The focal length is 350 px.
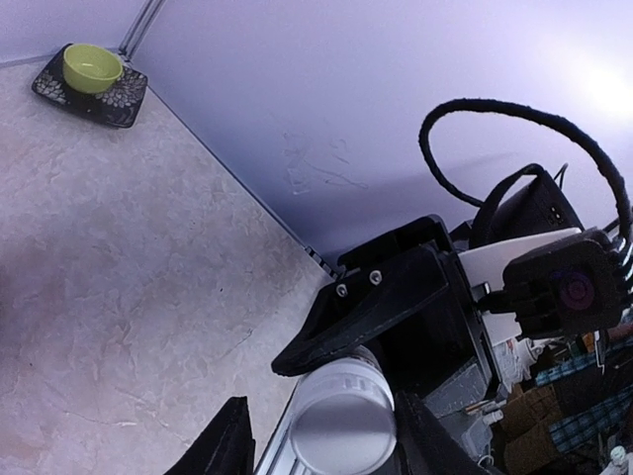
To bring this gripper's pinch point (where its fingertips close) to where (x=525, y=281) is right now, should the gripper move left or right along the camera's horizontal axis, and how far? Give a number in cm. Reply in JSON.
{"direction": "right", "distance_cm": 7.8}

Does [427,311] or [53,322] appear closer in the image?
[427,311]

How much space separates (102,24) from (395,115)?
0.634 meters

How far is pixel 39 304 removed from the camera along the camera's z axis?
0.916ft

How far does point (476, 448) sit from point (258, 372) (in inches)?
22.73

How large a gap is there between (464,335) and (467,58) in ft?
1.789

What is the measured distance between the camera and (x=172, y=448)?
0.297 metres

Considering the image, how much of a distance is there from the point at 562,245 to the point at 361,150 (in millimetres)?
570

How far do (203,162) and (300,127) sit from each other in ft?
0.654

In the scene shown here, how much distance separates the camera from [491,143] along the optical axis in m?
0.562

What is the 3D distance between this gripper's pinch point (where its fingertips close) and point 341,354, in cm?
2.1

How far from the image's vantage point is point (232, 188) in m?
0.629

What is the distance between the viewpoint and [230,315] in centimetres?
46.2

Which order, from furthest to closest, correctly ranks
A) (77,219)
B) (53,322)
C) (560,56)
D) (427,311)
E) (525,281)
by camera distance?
1. (560,56)
2. (77,219)
3. (53,322)
4. (427,311)
5. (525,281)

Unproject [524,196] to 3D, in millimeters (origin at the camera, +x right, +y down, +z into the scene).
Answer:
(130, -26, 192)

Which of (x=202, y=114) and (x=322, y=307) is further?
(x=202, y=114)

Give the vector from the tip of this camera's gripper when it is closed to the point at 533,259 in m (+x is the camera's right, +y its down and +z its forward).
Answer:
(0.078, -0.043, 0.018)

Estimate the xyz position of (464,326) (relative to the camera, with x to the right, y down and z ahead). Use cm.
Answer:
(6.4, 3.8, 14.0)

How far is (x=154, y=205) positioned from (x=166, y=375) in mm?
249

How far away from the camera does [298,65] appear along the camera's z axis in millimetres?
606

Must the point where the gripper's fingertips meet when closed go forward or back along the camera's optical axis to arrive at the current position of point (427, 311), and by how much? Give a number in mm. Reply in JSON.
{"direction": "forward", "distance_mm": 57}

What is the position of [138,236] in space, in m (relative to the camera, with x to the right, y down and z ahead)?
(-0.238, -0.003, 0.426)

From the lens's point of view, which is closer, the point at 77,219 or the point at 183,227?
the point at 77,219

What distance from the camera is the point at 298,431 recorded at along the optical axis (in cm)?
8.3

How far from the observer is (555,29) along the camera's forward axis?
428 millimetres

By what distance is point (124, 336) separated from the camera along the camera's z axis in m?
0.336

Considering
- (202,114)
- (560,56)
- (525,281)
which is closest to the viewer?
(525,281)
